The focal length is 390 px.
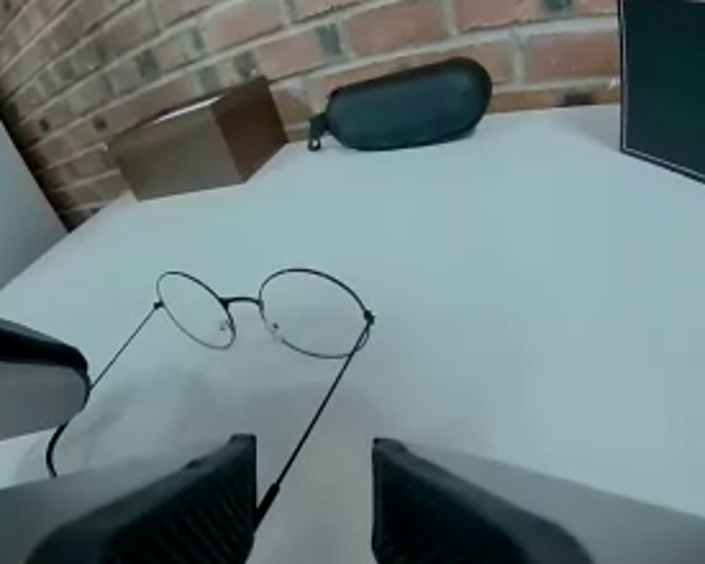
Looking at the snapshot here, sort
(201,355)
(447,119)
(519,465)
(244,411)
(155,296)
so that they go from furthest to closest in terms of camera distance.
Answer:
1. (447,119)
2. (155,296)
3. (201,355)
4. (244,411)
5. (519,465)

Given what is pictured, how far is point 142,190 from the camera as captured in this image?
47.4 centimetres

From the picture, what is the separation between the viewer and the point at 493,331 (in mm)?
180

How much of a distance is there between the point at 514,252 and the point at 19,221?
2.818ft

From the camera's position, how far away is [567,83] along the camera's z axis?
35.6cm

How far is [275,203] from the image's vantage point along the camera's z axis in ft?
1.164

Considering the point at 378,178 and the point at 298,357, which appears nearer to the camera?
the point at 298,357

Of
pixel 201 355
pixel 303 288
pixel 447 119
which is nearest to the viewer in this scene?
pixel 201 355

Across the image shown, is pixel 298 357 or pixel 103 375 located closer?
pixel 298 357

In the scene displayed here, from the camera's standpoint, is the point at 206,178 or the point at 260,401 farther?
the point at 206,178

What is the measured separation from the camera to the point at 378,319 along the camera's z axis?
0.207m

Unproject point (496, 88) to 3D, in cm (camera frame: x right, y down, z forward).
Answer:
(16.1, -20.8, 38.5)

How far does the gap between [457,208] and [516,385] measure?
0.471ft

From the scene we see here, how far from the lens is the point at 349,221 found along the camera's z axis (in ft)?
0.958

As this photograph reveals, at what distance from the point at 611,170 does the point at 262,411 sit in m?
0.280

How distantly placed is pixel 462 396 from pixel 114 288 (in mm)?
308

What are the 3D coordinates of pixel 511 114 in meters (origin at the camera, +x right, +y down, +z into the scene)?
(0.171, -0.175, 0.377)

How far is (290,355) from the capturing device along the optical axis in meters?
0.204

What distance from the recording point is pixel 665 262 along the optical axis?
0.579 feet

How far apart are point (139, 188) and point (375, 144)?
1.082 ft

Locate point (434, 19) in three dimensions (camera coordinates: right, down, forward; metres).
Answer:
(0.092, -0.273, 0.353)

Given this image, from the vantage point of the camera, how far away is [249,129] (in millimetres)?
422

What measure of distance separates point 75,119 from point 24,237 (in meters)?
0.266
